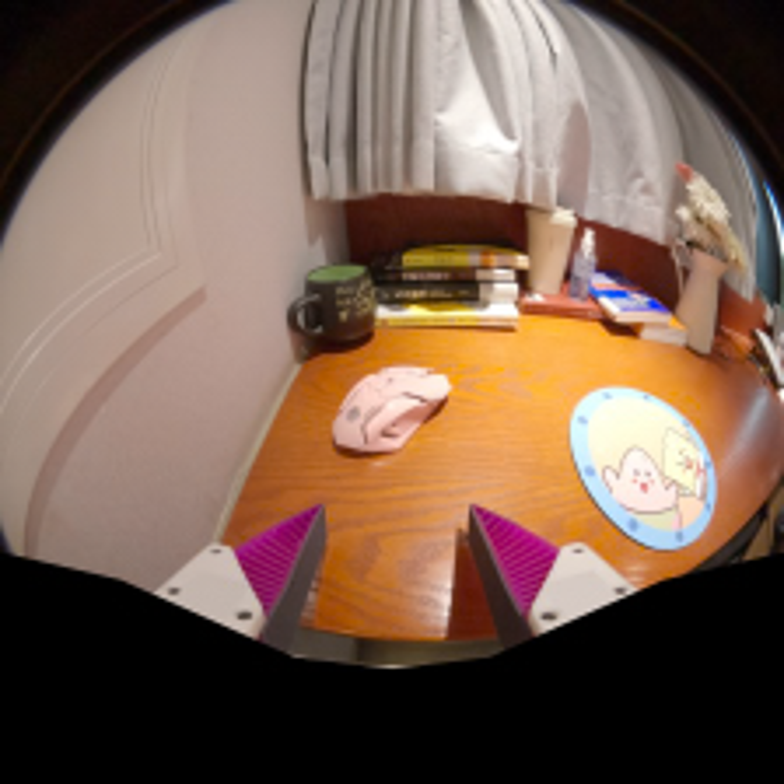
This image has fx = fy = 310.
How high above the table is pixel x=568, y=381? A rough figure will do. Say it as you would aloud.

Zero centimetres

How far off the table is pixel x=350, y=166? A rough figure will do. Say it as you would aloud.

Twenty-four centimetres

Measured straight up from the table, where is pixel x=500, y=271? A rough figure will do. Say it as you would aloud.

Seven centimetres

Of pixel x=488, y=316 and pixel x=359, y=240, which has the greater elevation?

Pixel x=359, y=240

